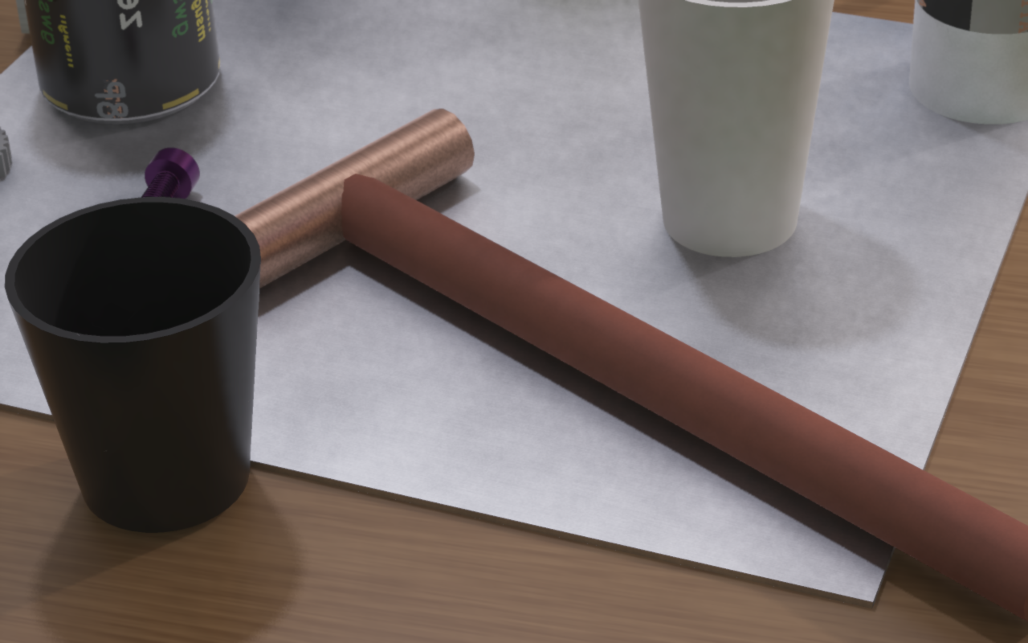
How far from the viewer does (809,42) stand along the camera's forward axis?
0.802 meters

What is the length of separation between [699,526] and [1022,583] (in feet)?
0.344

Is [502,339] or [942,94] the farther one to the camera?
[942,94]

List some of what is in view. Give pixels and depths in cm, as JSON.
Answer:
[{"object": "hammer", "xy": [630, 354], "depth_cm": 77.1}]

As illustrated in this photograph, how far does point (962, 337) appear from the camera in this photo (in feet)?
2.656

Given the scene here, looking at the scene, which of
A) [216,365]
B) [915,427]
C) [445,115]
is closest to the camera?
[216,365]

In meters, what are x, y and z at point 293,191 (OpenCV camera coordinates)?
(-0.079, -0.047, 0.849)

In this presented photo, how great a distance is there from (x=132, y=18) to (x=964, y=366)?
34.7 centimetres

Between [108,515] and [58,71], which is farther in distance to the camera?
[58,71]

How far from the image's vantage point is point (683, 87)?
811mm

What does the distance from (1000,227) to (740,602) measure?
0.223 metres

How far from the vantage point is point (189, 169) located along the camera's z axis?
887 millimetres

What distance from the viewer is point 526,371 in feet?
2.632

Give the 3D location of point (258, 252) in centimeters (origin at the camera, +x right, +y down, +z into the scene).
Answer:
(-7.8, -2.1, 71.8)

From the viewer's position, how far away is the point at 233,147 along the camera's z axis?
926 mm

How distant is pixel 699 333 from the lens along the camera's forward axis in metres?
0.817

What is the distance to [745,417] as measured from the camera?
0.742m

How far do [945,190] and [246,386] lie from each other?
0.980 feet
